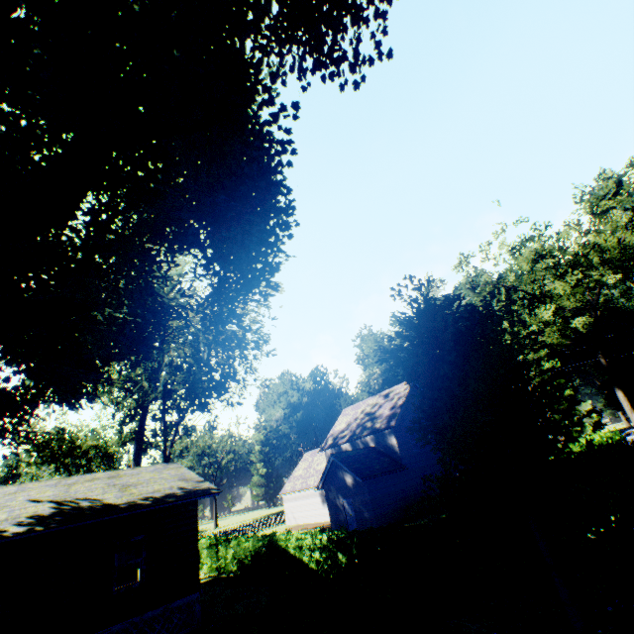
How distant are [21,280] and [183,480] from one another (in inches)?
427

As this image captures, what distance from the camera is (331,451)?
34781 mm

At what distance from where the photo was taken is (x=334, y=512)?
26484 mm

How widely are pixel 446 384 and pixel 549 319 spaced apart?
24.1 meters

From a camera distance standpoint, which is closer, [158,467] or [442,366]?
[442,366]

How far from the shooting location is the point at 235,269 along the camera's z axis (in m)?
11.4

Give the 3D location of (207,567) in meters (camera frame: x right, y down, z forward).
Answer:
(-7.69, 17.57, 22.27)

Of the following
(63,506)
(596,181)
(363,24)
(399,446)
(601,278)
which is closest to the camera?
(363,24)

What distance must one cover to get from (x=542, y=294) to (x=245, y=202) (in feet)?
106

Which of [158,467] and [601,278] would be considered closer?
[158,467]

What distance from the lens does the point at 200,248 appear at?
13.4m

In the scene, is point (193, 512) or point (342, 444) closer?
point (193, 512)

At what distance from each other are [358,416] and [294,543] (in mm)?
21448

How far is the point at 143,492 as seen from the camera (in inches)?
535

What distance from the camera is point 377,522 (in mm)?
23312

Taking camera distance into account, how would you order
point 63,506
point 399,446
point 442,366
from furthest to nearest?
point 399,446 > point 63,506 > point 442,366

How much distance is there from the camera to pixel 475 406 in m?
8.30

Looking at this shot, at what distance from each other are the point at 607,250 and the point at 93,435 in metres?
84.3

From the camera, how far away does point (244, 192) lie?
1102 cm

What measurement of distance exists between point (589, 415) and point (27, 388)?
60.7 metres

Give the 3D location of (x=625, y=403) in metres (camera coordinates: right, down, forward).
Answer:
(25.48, 7.16, 26.17)

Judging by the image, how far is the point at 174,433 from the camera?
30.7m

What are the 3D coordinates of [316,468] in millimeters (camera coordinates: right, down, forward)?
(-61, 18750, 39344)
